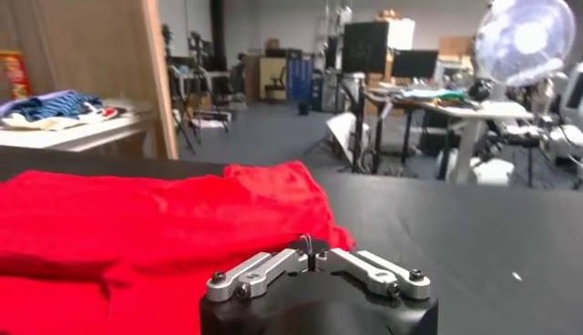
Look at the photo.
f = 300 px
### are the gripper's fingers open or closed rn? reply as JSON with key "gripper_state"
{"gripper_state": "closed"}

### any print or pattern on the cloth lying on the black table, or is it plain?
It looks plain, with no visible print or pattern.

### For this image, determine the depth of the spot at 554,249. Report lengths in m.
~0.32 m

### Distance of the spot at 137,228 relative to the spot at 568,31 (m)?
~1.58 m

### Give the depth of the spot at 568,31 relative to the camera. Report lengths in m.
~1.13 m

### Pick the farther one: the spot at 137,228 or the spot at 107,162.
the spot at 107,162

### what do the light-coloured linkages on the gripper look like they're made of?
They look like they're made of silver-coloured metal.

